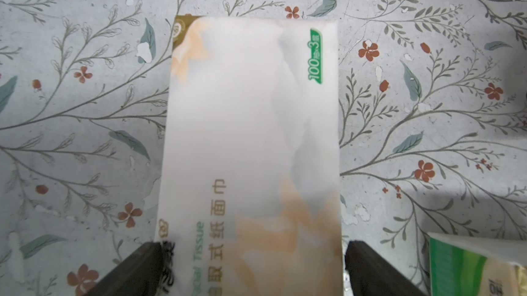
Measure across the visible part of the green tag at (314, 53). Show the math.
Actual span ~ 2.6 cm
Edges: (314, 28), (315, 81)
Span in the image = sqrt((315 - 314)**2 + (81 - 28)**2) = 53 px
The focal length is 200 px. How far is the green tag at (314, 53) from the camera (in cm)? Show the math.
Depth = focal length * actual span / span in the image = 200 * 2.6 / 53 = 9.8 cm
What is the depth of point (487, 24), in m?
0.169
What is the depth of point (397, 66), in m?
0.161
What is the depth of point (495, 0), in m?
0.173
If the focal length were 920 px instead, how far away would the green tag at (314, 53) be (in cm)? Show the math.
Depth = focal length * actual span / span in the image = 920 * 2.6 / 53 = 45.1 cm
